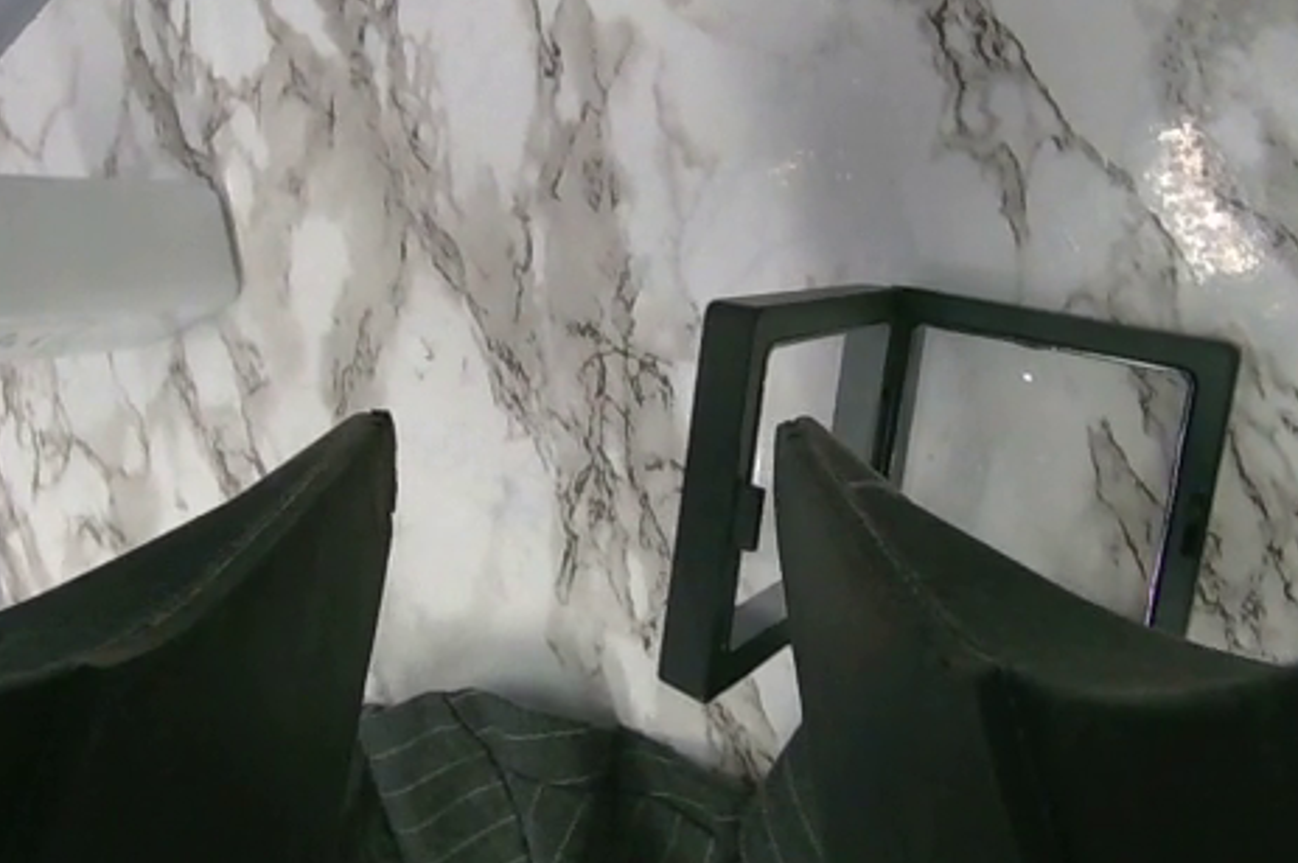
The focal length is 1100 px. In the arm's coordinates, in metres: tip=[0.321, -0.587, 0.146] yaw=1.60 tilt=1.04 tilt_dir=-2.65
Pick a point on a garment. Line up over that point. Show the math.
Garment: pixel (475, 830)
Spot straight below the gripper: (737, 419)
Gap right in the picture ~ -0.132 m
Gap up in the picture ~ -0.132 m
Picture right, in the arm's axes = (cos(yaw), sin(yaw)) = (cos(1.60), sin(1.60)) = (-0.029, 1.000)
Picture up, in the arm's axes = (-sin(yaw), cos(yaw)) = (-1.000, -0.029)
Move = gap right * picture right + gap up * picture up = -0.132 * (-0.029, 1.000) + (-0.132) * (-1.000, -0.029) = (0.136, -0.128) m
Target = tip + move = (0.321, -0.587) + (0.136, -0.128) = (0.457, -0.715) m
Distance to move = sqrt(0.136**2 + (-0.128)**2) = 0.187 m
Already lined up (within 0.02 m)? 0.187 >= 0.02, so no
